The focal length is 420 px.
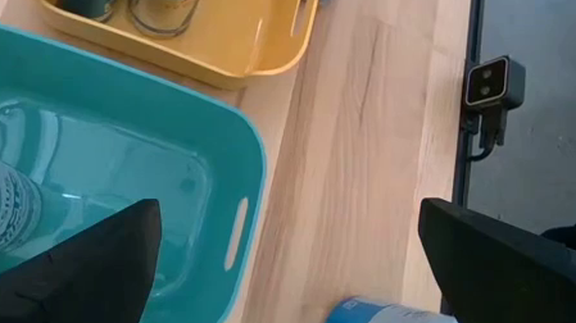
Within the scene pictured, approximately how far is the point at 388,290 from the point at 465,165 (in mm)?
154

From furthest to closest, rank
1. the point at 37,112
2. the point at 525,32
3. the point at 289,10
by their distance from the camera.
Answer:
the point at 525,32 → the point at 289,10 → the point at 37,112

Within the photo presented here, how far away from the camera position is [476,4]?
48.7 centimetres

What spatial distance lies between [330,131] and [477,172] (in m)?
0.177

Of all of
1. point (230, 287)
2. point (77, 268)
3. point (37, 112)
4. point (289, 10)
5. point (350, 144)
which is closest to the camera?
point (77, 268)

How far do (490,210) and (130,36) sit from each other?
159.6cm

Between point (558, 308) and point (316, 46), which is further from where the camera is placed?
point (316, 46)

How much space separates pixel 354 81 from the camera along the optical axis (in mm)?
398

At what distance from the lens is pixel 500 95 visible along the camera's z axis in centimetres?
41.4

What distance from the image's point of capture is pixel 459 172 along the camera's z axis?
17.06 inches

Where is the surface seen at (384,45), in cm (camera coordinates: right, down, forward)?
(9.5, -11.6, 42.0)

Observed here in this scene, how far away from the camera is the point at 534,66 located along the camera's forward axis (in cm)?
183.7

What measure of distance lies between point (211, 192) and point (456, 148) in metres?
0.261

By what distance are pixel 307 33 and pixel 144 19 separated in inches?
4.82

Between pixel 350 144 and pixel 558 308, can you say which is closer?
pixel 558 308

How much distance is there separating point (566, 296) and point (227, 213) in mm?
237

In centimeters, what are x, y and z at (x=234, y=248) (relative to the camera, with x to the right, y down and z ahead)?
(-3.4, 5.5, 26.2)

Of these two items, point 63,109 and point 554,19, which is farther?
point 554,19

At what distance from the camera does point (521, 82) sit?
1.369ft

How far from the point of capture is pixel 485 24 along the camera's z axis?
491 millimetres

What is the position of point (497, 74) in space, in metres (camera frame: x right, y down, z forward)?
(0.205, -0.086, 0.423)

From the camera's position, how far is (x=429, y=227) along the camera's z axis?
0.106 metres

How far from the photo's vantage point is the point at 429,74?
43.9 cm
